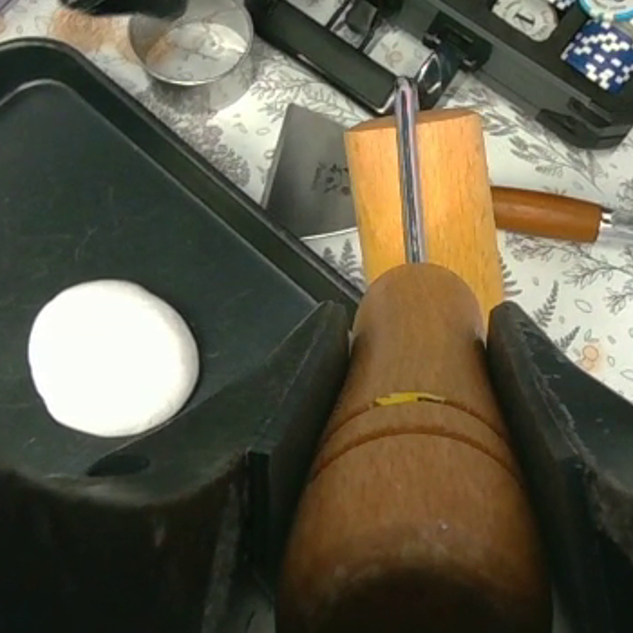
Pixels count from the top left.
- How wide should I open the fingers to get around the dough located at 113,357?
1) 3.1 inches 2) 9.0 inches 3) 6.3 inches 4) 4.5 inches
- 1)
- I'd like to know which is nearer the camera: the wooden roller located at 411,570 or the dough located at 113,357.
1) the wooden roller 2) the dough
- 1)
